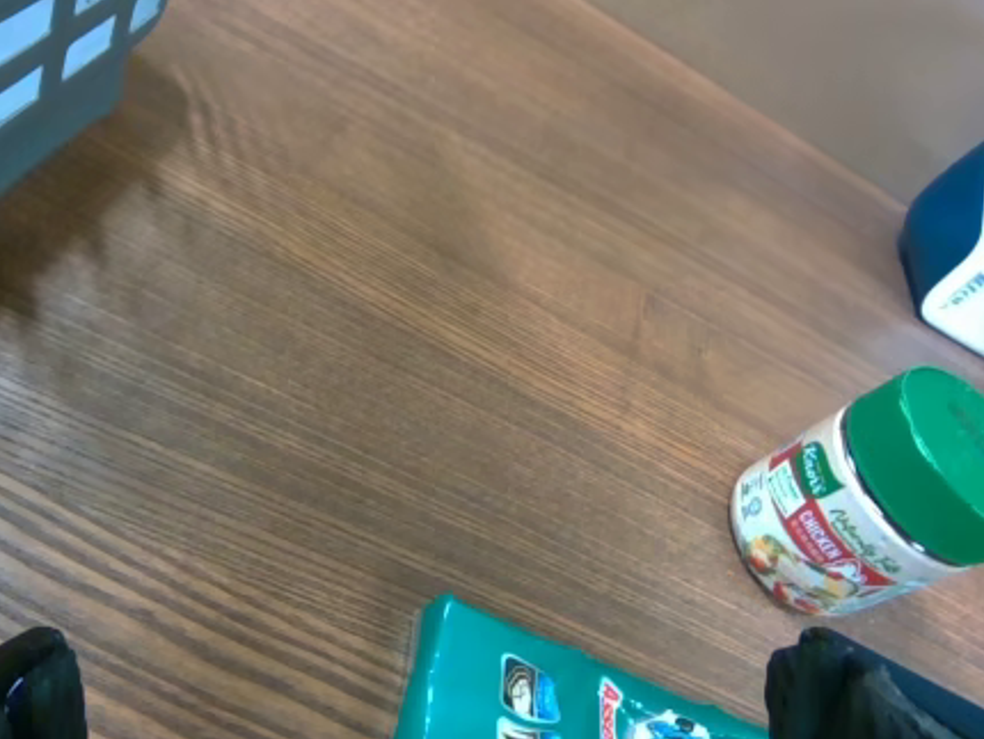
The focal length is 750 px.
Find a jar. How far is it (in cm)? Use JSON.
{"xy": [905, 493], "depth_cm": 23.3}
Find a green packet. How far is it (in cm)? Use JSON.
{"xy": [538, 733], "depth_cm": 19.5}
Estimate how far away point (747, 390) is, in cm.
35.3
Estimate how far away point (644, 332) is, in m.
0.342
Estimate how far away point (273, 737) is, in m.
0.187
